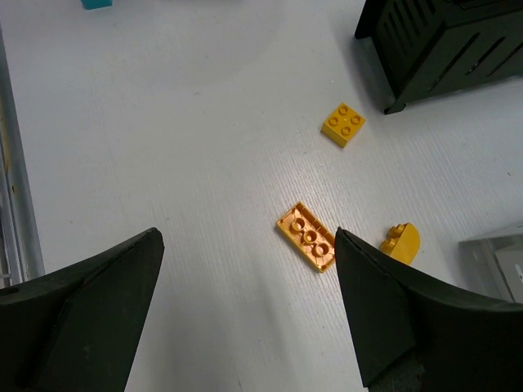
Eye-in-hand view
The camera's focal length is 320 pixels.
From the camera's view, the hand is located, with respect to the black box seen at (441, 41), on the left.
Horizontally, the gripper falls on this side of the upside-down orange plate lego seen at (308, 237) in the photo: left
Which way the black box seen at (441, 41) moves to reach the yellow square lego seen at (344, 124), left or right in the image: left.
The yellow rounded lego seen at (400, 242) is offset from the black box seen at (441, 41), in the camera's directions, by 0.011 m left, 0.159 m down and 0.047 m forward.
Vertical direction of the yellow square lego seen at (344, 124) from the yellow rounded lego seen at (400, 242) in the frame: up
Considering only the image's vertical axis, the way the black box seen at (441, 41) lies from the upside-down orange plate lego seen at (308, 237) is up.
